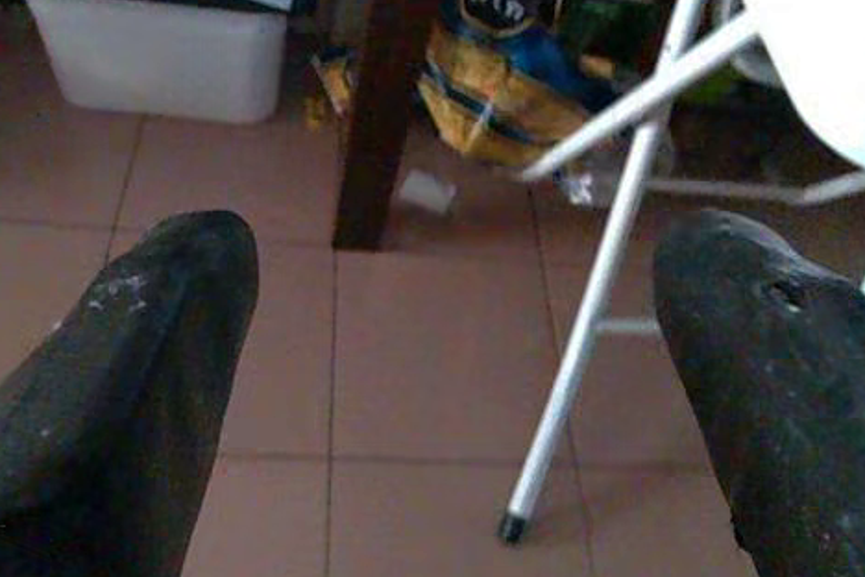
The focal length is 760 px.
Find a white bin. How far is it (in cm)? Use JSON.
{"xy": [122, 54], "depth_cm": 92.2}
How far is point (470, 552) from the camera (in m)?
0.781
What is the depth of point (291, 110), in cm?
106.8
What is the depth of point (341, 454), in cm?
81.5
